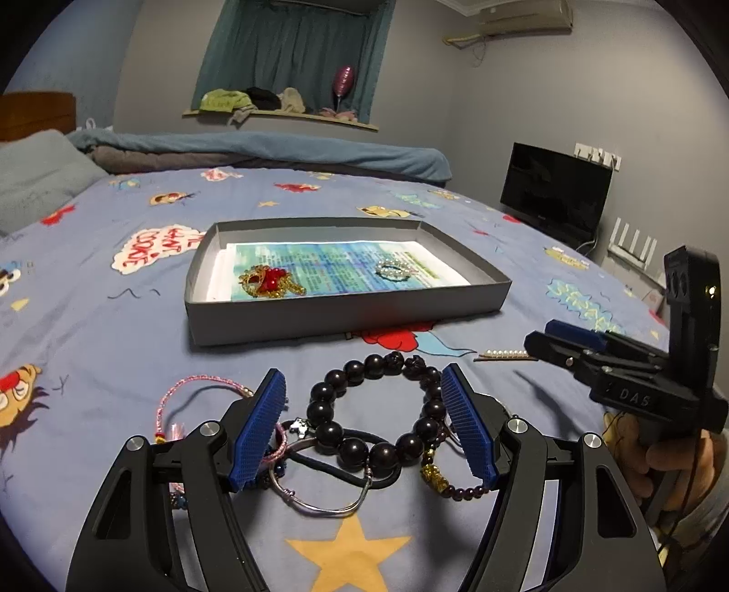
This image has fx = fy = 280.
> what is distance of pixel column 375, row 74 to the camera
182.7 centimetres
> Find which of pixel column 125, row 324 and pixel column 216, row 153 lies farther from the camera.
pixel column 216, row 153
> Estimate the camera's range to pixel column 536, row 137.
143.6 centimetres
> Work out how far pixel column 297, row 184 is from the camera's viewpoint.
75.0 centimetres
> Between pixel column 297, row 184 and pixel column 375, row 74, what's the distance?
194.8 centimetres
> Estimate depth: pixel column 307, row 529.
8.7 centimetres
